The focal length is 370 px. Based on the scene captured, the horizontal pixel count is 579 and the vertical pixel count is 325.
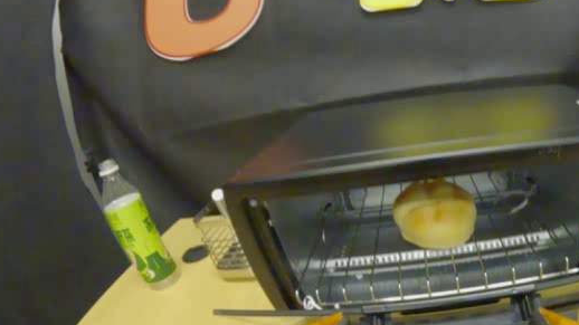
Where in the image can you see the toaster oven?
[455, 219]

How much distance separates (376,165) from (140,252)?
0.398 m

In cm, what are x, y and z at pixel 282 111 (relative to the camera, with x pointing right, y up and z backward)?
(-1.7, 10.4, -65.6)

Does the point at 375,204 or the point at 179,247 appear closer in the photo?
the point at 375,204

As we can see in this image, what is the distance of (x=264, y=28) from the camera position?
641 mm

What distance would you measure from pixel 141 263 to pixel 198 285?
0.300 ft

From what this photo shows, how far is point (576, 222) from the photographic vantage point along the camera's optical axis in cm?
21.5

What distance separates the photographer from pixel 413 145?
22.3 centimetres

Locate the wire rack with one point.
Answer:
(444, 264)

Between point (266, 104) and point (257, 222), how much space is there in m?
0.443

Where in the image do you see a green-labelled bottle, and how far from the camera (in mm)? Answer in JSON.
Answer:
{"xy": [136, 225], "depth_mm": 465}

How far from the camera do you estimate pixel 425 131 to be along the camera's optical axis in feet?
0.814

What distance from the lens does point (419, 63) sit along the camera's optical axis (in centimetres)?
57.9

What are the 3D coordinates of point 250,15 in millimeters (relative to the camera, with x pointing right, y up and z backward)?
(-97, 310, -643)

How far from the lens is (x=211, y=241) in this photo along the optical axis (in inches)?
18.08

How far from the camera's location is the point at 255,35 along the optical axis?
0.648m

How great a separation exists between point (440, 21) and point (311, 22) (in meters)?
0.229

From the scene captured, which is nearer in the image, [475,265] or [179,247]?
[475,265]

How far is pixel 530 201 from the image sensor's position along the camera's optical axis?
1.066ft

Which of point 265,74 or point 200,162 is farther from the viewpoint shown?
point 200,162
